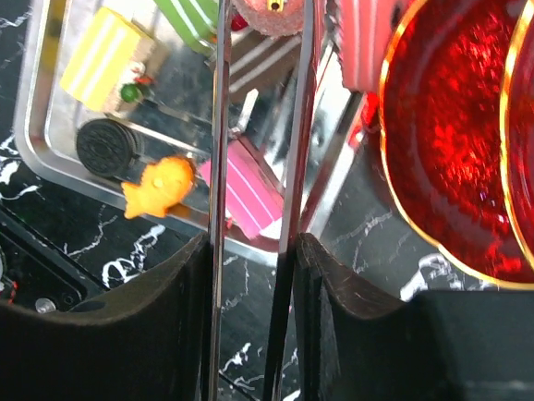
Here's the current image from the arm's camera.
How wide does the dark round cookie at (104, 143) measure, in inches? Answer in a sentence.
Answer: The real-world width of the dark round cookie at (104, 143) is close to 1.8 inches.
Estimate the yellow block at (101, 58)'s real width, not how big it looks in the image. I need it in inches. Answer in a sentence.
Answer: A grasp on the yellow block at (101, 58) requires a jaw opening of about 1.3 inches.
Please determine how far apart the dark round cookie at (104, 143) and the yellow block at (101, 58) are. I need it in inches. Answer in a sentence.
Answer: The yellow block at (101, 58) lies at a distance from the dark round cookie at (104, 143) of about 2.5 inches.
Guess the length of the yellow block at (101, 58). I need it in inches. Answer in a sentence.
Answer: The maximum extent of the yellow block at (101, 58) is roughly 2.6 inches.
How far is the dark round cookie at (104, 143) from where the picture was taken, in inches? Answer in a sentence.
Answer: The camera sees the dark round cookie at (104, 143) at a depth of 10.9 inches.
what depth is the yellow block at (101, 58) at
I need it in inches. Answer in a sentence.
Answer: The estimated depth of the yellow block at (101, 58) from the camera is 9.8 inches.
